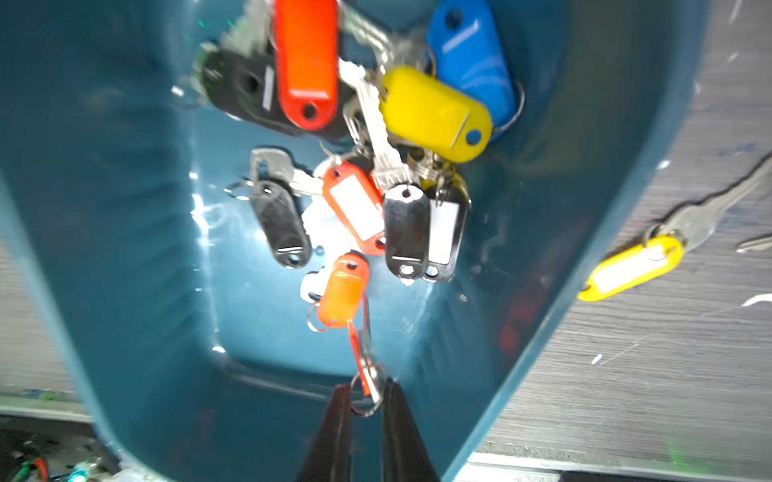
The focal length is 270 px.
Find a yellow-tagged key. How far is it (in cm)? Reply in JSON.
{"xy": [438, 117], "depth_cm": 10.1}
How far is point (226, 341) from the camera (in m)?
0.172
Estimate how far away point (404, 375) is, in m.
0.178
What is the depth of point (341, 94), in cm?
10.5
